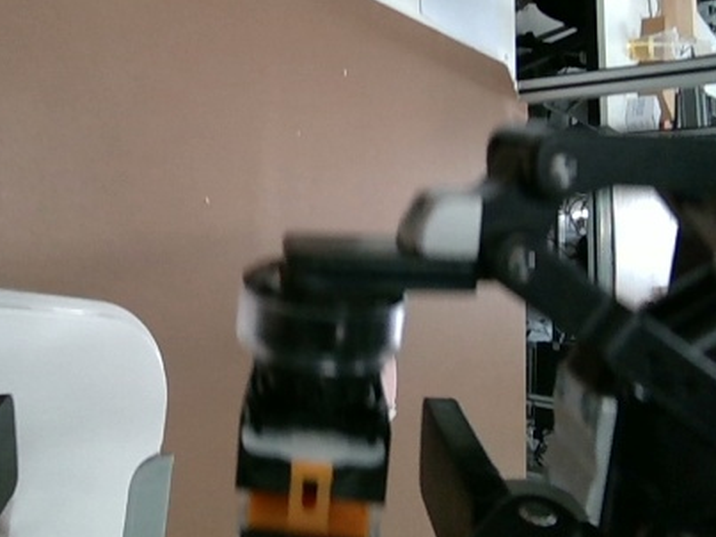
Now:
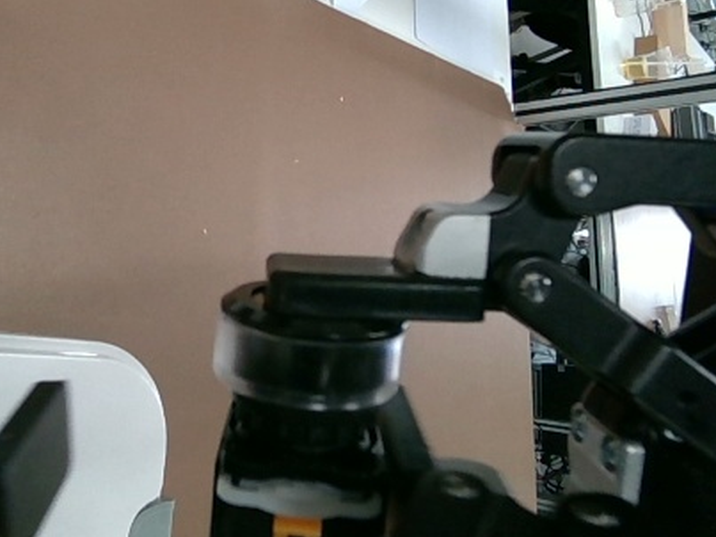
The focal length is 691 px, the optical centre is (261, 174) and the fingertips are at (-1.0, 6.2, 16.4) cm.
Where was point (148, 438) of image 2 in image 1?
[148, 397]
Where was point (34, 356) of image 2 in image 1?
[41, 314]
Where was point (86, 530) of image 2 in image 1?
[87, 483]
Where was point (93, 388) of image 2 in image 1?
[98, 348]
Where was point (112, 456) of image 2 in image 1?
[114, 412]
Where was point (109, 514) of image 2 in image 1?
[109, 469]
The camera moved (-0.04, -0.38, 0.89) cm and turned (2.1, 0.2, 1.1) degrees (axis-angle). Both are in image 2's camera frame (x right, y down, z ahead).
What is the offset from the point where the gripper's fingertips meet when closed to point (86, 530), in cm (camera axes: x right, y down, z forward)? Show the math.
Same point in image 1: (87, 483)
Lens distortion: small, but the parallax is too slight for a reliable depth
Depth ≈ 35.7 cm
Right of the camera ≈ -9.2 cm
Down from the camera ≈ 18.6 cm
From the fingertips = (right, down, depth) − fingertips = (-9.2, 18.6, 35.7) − (-1.0, 6.2, 16.4) = (-8.2, 12.4, 19.3) cm
Is that point where the fingertips would close? no
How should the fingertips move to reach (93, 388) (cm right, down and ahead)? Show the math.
Same point in image 1: (98, 348)
Lens distortion: small, but the parallax is too slight for a reliable depth
Depth ≈ 37.0 cm
Right of the camera = (x − centre x) × depth ÷ focal length = (93 − 261) × 37.0 ÷ 691 = -9.0 cm
Down from the camera = (y − centre y) × depth ÷ focal length = (388 − 174) × 37.0 ÷ 691 = 11.5 cm
From the fingertips = (right, down, depth) − fingertips = (-9.0, 11.5, 37.0) − (-1.0, 6.2, 16.4) = (-8.0, 5.3, 20.6) cm
Is that point where the fingertips would close? no
